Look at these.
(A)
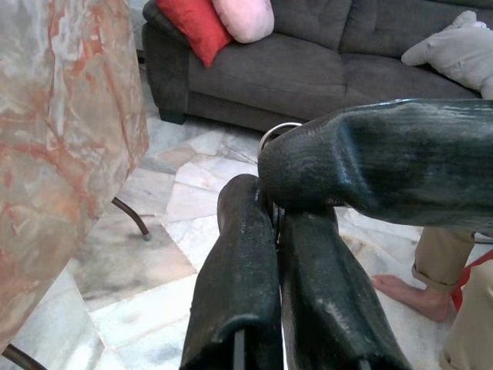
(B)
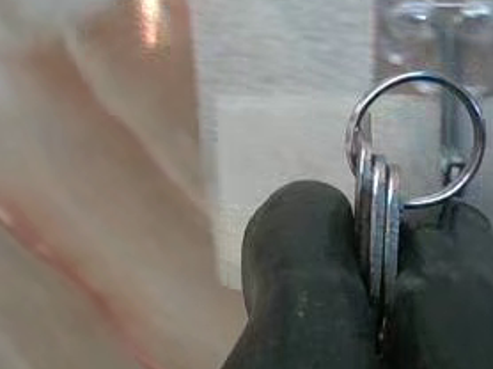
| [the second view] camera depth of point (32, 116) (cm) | 14.1 |
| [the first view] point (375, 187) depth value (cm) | 6.5 |
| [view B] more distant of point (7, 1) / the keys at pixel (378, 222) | point (7, 1) |
